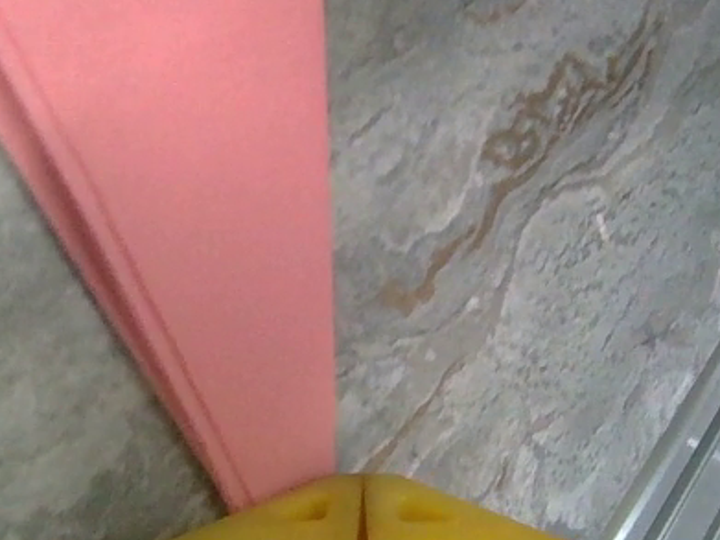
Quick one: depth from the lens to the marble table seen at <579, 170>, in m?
0.119 m
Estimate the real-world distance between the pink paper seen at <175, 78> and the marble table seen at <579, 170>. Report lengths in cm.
7.4 cm
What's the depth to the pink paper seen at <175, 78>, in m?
0.069 m
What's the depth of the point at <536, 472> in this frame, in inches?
5.0 in
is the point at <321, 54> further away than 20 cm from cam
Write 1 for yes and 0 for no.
0
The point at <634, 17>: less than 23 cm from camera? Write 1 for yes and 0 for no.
1
